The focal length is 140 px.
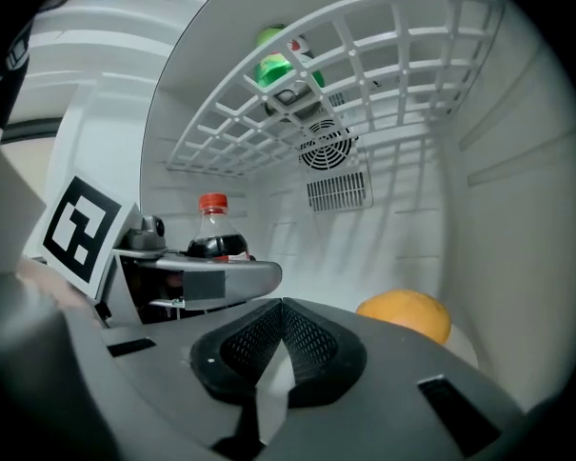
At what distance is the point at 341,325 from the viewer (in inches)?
2.76

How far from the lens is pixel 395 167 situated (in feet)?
0.508

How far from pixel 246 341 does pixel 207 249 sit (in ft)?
0.263

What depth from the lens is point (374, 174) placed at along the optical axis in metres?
0.172

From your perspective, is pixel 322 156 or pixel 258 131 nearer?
pixel 258 131

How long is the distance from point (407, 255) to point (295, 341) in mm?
179

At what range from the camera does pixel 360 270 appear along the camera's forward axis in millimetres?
202

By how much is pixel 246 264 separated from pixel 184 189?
0.176m

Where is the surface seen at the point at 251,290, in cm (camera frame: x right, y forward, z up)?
(-2.7, 10.0, -4.5)

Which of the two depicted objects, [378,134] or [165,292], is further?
[378,134]

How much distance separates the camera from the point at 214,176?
0.742 ft

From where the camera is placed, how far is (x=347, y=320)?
0.245 feet

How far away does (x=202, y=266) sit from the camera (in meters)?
0.082

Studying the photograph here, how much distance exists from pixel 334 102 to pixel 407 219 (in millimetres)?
202

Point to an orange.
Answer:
(406, 313)

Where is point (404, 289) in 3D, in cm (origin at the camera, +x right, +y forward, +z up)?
(16.8, 16.7, -8.4)

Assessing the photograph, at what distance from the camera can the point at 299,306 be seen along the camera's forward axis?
0.315 feet
